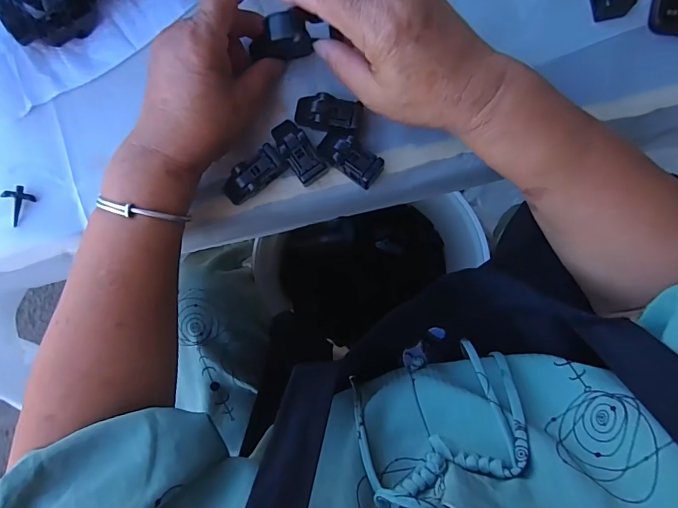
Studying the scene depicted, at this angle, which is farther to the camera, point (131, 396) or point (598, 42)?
point (598, 42)

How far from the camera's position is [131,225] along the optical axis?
0.832 feet

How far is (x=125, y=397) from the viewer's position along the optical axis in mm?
257

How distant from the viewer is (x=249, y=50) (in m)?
0.318

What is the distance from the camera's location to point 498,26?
32.0 centimetres

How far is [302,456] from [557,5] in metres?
0.359

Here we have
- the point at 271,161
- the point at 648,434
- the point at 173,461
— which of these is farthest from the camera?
the point at 271,161

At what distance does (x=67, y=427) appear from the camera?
0.234 m

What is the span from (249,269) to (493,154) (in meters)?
0.324

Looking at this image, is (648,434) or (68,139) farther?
(68,139)

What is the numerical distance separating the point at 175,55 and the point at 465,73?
17.4 cm

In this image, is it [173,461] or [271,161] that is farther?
[271,161]

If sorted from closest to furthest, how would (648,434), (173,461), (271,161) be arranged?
(648,434) < (173,461) < (271,161)

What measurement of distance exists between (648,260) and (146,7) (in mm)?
400

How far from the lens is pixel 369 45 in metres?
0.239

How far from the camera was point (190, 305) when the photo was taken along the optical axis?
0.407m

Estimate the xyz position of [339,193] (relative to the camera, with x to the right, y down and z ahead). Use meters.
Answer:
(0.000, -0.049, 0.335)

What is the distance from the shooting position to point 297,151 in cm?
30.6

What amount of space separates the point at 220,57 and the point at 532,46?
0.228 m

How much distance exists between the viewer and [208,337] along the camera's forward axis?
1.307 ft

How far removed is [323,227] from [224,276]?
245 mm

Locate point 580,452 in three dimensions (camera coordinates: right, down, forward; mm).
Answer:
(128, 105, 227)

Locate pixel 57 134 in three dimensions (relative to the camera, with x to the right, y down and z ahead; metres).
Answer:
(-0.223, -0.095, 0.323)
